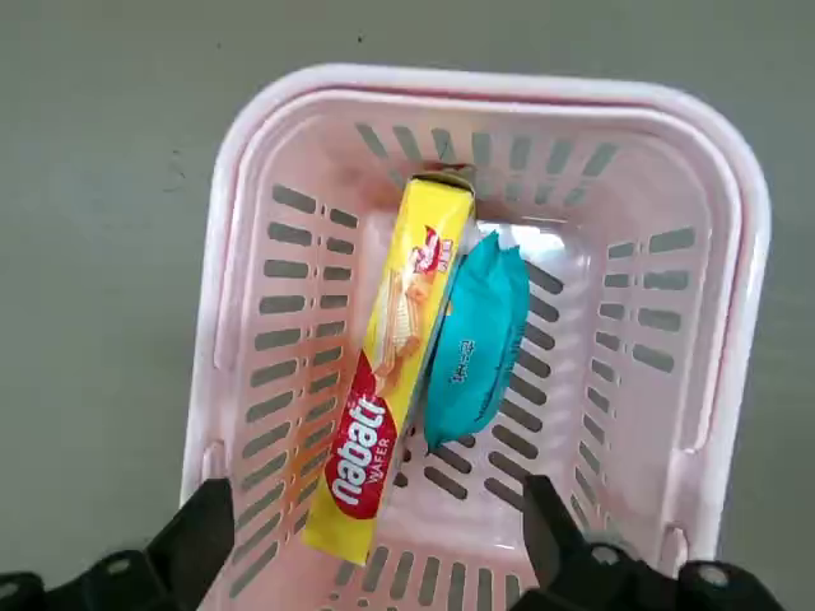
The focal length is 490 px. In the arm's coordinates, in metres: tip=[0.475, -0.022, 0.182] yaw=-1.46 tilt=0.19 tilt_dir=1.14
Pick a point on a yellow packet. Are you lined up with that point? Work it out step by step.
Yellow packet: pixel (386, 371)
Where the gripper would land: (432, 397)
Gap right in the image ≈ -0.016 m
Gap up in the image ≈ 0.022 m
Image right, in the arm's axes = (cos(yaw), sin(yaw)) = (cos(-1.46), sin(-1.46)) = (0.111, -0.994)
Image up, in the arm's axes = (-sin(yaw), cos(yaw)) = (0.994, 0.111)
Move = gap right × image right + gap up × image up = -0.016 × (0.111, -0.994) + 0.022 × (0.994, 0.111) = (0.020, 0.018) m
Target = tip + move = (0.475, -0.022) + (0.020, 0.018) = (0.495, -0.004) m
Length of the move = √(0.020² + 0.018²) = 0.027 m
Lined up (within 0.02 m)? 0.027 ≥ 0.02, so no
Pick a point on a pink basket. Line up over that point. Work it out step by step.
Pink basket: pixel (255, 293)
Where the gripper would land: (432, 397)
Gap right in the image ≈ -0.065 m
Gap up in the image ≈ 0.061 m
Image right, in the arm's axes = (cos(yaw), sin(yaw)) = (cos(-1.46), sin(-1.46)) = (0.111, -0.994)
Image up, in the arm's axes = (-sin(yaw), cos(yaw)) = (0.994, 0.111)
Move = gap right × image right + gap up × image up = -0.065 × (0.111, -0.994) + 0.061 × (0.994, 0.111) = (0.053, 0.071) m
Target = tip + move = (0.475, -0.022) + (0.053, 0.071) = (0.528, 0.049) m
Length of the move = √(0.053² + 0.071²) = 0.089 m
Already lined up (within 0.02 m)? 0.089 ≥ 0.02, so no
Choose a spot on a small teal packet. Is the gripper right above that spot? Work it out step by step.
Small teal packet: pixel (474, 337)
Where the gripper would land: (432, 397)
Gap right in the image ≈ 0.024 m
Gap up in the image ≈ 0.035 m
Image right, in the arm's axes = (cos(yaw), sin(yaw)) = (cos(-1.46), sin(-1.46)) = (0.111, -0.994)
Image up, in the arm's axes = (-sin(yaw), cos(yaw)) = (0.994, 0.111)
Move = gap right × image right + gap up × image up = 0.024 × (0.111, -0.994) + 0.035 × (0.994, 0.111) = (0.037, -0.020) m
Target = tip + move = (0.475, -0.022) + (0.037, -0.020) = (0.512, -0.042) m
Length of the move = √(0.037² + (-0.020)²) = 0.042 m
Lined up (within 0.02 m)? 0.042 ≥ 0.02, so no
